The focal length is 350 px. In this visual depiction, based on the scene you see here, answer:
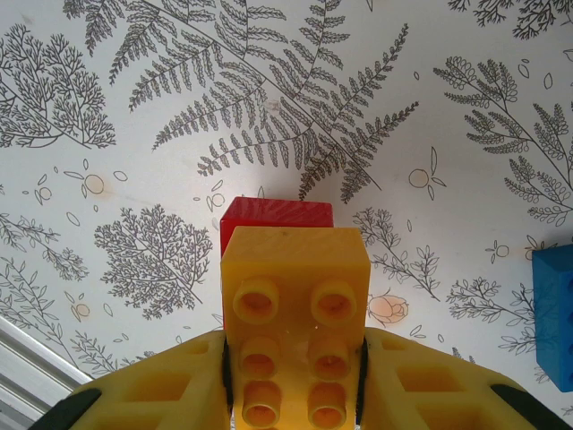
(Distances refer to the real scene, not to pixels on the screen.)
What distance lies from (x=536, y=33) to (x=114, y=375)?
0.169 metres

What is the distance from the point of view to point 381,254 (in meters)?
0.160

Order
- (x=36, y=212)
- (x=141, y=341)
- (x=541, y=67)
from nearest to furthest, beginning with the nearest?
1. (x=541, y=67)
2. (x=36, y=212)
3. (x=141, y=341)

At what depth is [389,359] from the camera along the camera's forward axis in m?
0.072

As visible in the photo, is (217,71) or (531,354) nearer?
(217,71)

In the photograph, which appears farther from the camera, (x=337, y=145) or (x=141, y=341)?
(x=141, y=341)

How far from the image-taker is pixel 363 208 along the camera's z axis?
15.3 cm

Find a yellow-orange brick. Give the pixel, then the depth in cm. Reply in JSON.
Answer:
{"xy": [295, 279], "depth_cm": 7.7}

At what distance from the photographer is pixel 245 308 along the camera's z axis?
0.078 metres

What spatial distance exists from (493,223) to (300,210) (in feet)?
0.305

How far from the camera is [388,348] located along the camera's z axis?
0.079 m

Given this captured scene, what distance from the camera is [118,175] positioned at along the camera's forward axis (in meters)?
0.157

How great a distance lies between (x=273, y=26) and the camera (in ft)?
0.432

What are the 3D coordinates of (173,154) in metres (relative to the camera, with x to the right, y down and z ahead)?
(-0.050, -0.026, 0.152)

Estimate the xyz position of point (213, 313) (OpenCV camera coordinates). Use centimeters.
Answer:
(-3.9, 5.0, 17.8)

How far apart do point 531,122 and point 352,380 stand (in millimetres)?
123

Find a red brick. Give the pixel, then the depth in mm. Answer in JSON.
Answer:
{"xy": [276, 214], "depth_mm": 112}

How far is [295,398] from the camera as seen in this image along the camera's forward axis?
0.087 meters
